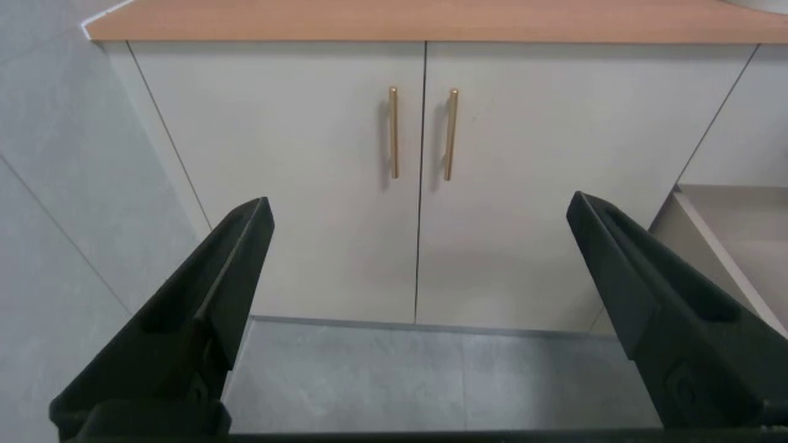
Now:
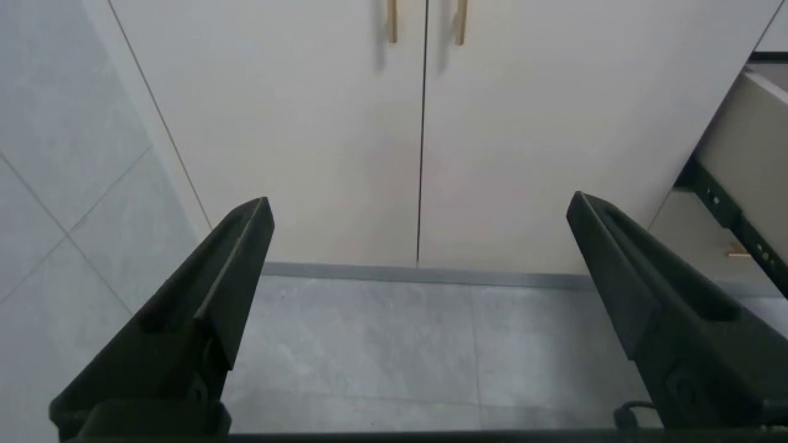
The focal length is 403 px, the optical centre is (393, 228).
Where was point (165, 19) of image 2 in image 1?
[212, 153]
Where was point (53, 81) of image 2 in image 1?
[129, 212]
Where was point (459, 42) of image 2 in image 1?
[447, 177]
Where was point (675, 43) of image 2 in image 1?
[617, 177]
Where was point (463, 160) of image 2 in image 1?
[452, 249]
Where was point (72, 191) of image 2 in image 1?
[141, 292]
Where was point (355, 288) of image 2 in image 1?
[361, 335]
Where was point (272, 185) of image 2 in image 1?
[293, 264]
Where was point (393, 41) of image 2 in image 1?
[395, 176]
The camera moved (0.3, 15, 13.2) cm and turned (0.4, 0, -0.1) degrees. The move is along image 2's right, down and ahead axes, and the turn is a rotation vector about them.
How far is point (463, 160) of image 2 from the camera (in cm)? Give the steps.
In image 1: (452, 249)
Lens distortion: small
Corrected for the turn = (452, 249) rotated by (-0.4, 0, 0.1) degrees = (452, 252)
Shift in y = 252 - 160 = 92 px
Pixels from centre = 252 - 228 = 24 px
Depth = (focal length · move down - pixels from centre · move ahead) / shift = (403 · 15 - 24 · 13.2) / 92 = (6045 - 316.8) / 92 = 5728.2 / 92 = 62.3 cm
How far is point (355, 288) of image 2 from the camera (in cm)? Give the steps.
In image 1: (361, 335)
Lens distortion: small
Corrected for the turn = (361, 335) rotated by (-0.4, 0, 0.1) degrees = (361, 338)
Shift in y = 338 - 288 = 50 px
Pixels from centre = 338 - 228 = 110 px
Depth = (focal length · move down - pixels from centre · move ahead) / shift = (403 · 15 - 110 · 13.2) / 50 = (6045 - 1452) / 50 = 4593 / 50 = 91.9 cm
